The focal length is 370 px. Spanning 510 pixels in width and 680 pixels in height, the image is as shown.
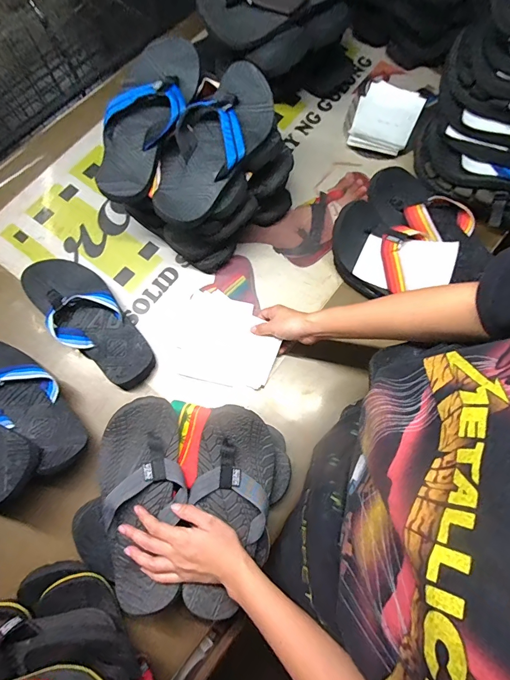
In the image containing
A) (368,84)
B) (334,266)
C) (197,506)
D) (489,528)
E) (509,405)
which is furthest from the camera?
(368,84)

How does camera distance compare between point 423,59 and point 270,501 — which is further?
point 423,59

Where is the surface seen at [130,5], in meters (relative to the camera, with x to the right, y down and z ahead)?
(-0.324, -0.870, 0.952)

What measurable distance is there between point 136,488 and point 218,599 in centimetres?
17.3

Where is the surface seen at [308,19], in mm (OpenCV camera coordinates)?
(94, -559, 637)

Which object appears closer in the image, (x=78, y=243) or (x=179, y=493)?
(x=179, y=493)

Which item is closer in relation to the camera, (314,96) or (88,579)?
(88,579)

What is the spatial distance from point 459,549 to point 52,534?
585mm

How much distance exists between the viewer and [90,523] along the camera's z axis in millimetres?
501

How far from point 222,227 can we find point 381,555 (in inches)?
18.86

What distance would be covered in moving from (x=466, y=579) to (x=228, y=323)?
20.11 inches

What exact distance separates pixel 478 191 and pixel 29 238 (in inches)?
31.91

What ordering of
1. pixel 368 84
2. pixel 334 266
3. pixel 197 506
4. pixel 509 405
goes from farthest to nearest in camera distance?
pixel 368 84, pixel 334 266, pixel 197 506, pixel 509 405

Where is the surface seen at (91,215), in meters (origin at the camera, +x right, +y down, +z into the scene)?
(-0.317, -0.241, 0.707)

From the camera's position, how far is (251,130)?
1.772 feet

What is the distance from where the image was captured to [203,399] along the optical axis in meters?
0.604

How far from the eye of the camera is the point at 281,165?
23.28 inches

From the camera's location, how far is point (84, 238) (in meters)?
0.692

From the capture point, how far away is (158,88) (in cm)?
52.7

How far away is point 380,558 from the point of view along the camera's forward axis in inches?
9.67

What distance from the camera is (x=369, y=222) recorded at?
636mm

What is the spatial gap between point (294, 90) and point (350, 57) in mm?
164

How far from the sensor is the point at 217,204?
536mm
